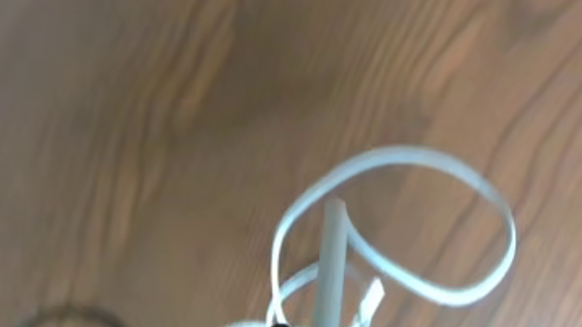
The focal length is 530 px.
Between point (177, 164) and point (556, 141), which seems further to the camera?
point (177, 164)

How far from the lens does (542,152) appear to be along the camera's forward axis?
0.379 m

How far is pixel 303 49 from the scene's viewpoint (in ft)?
1.437

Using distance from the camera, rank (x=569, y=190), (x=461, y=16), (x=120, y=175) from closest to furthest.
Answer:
1. (x=569, y=190)
2. (x=461, y=16)
3. (x=120, y=175)

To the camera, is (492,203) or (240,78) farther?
(240,78)

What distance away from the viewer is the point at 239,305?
39.7 cm

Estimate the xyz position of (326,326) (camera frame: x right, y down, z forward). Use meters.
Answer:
(0.006, 0.027, 0.087)

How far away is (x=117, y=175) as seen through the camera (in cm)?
44.5

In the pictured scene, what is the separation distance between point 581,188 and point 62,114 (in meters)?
0.427

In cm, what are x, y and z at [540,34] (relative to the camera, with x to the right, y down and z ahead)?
(18.9, -9.7, 40.1)

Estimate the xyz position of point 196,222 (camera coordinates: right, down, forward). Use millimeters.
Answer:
(-75, 48, 420)

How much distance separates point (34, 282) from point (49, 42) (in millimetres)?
222

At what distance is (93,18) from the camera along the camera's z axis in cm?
49.1

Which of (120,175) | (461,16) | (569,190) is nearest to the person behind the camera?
(569,190)

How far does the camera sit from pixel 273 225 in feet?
1.336

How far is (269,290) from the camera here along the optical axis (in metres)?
0.395

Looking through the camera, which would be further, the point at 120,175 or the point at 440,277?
the point at 120,175

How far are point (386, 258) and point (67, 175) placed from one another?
0.280 metres

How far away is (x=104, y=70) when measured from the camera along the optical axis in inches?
18.66

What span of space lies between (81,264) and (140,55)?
188 millimetres

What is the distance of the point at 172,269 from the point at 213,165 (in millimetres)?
89

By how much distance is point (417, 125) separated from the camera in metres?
0.403

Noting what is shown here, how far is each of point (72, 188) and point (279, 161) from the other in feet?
0.605
